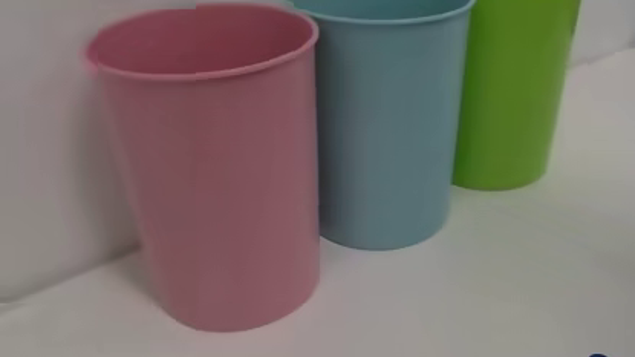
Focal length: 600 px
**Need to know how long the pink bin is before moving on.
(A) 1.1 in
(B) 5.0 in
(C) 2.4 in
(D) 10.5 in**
D

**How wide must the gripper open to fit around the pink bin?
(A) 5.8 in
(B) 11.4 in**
A

